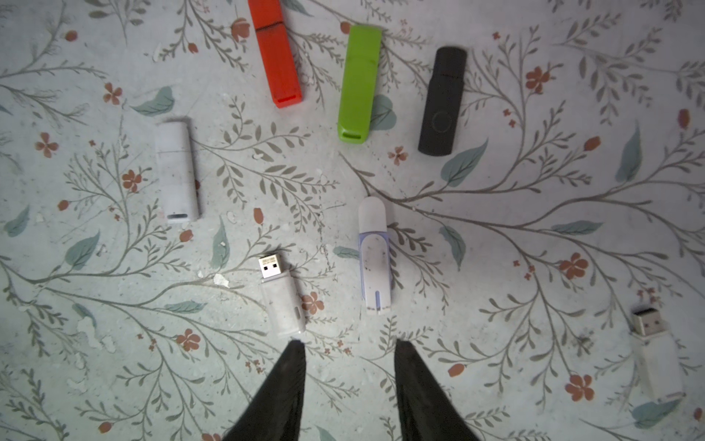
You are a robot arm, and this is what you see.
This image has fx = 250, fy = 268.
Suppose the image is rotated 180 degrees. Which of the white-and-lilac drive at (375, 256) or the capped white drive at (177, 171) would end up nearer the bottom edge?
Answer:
the capped white drive
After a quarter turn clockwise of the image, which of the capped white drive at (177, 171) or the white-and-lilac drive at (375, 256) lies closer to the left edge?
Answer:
the white-and-lilac drive
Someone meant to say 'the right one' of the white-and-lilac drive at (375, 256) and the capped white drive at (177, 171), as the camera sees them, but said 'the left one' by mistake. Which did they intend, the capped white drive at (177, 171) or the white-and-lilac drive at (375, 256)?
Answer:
the white-and-lilac drive
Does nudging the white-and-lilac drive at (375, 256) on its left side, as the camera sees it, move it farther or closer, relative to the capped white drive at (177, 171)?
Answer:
farther
